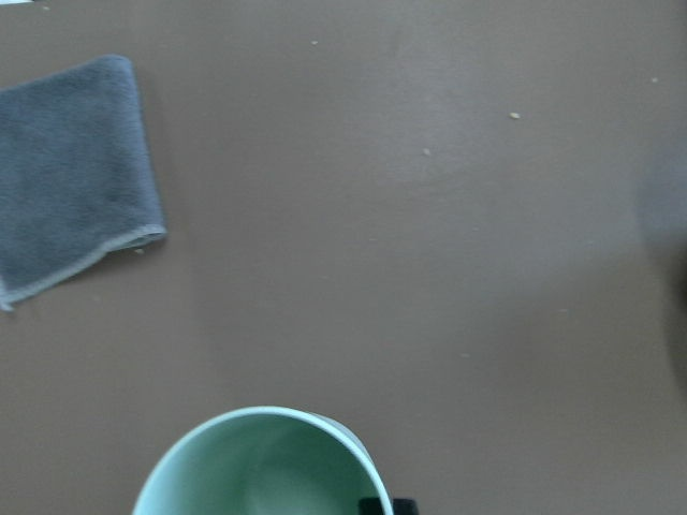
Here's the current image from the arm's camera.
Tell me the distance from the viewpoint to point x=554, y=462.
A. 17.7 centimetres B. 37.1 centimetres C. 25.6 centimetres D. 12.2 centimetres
C
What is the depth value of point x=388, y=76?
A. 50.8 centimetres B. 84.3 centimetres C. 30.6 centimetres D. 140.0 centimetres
C
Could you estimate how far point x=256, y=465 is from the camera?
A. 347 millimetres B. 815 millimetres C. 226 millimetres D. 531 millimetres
C
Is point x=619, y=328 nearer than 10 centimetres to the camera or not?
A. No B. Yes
A
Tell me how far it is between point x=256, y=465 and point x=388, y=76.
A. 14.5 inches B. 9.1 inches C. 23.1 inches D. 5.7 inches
B
